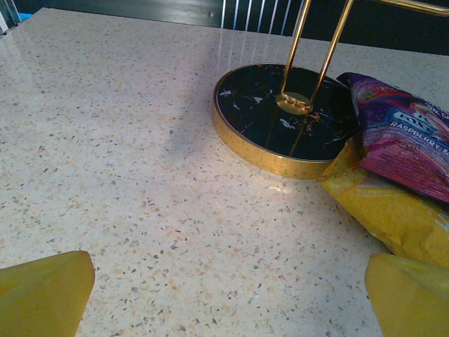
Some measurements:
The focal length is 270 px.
Gripper-to-purple-yellow snack packet seen at [404, 128] alignment offset, please. 112 millimetres right and 17 millimetres up
How far ahead of the fingertips is the black disc seen at [316, 136], measured along the gripper's pointing direction? about 151 millimetres
How far ahead of your fingertips is the yellow packet seen at [410, 222], counting only the way the gripper faces? about 67 millimetres
From the jaws, how far left or right is the black disc seen at [316, 136]? 73 millimetres right
Which side of the fingers is the yellow packet seen at [410, 222] on, and how far over? 111 millimetres right
What's the range from the camera to the purple-yellow snack packet seen at [404, 128]? about 173 millimetres
